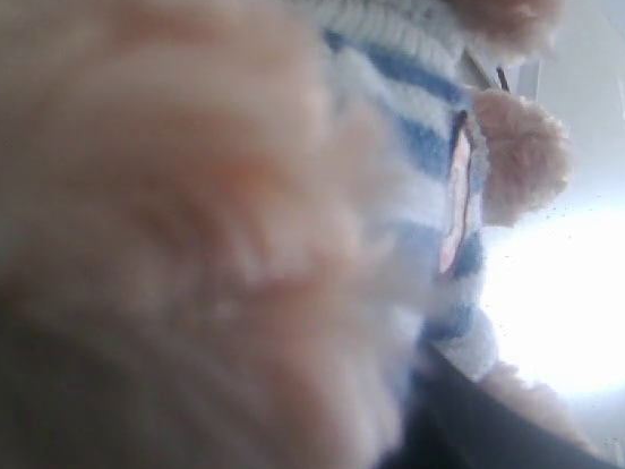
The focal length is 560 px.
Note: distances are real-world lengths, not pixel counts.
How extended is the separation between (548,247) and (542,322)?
87 mm

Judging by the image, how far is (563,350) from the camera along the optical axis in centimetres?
52.6

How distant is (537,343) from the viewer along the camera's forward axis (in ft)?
1.60

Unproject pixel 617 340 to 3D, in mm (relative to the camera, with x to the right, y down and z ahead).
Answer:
(348, 120, 641)

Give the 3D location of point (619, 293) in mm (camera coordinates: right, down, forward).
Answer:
(378, 73, 689)

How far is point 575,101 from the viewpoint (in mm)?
742

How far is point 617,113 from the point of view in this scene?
90.5 centimetres

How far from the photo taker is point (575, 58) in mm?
794

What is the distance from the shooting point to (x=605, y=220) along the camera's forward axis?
71.8 centimetres

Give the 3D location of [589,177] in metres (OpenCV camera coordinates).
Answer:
(0.353, -0.073, 0.711)

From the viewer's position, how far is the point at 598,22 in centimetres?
95.8

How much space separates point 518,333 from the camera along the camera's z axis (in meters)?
0.47

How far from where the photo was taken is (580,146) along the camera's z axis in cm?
71.3
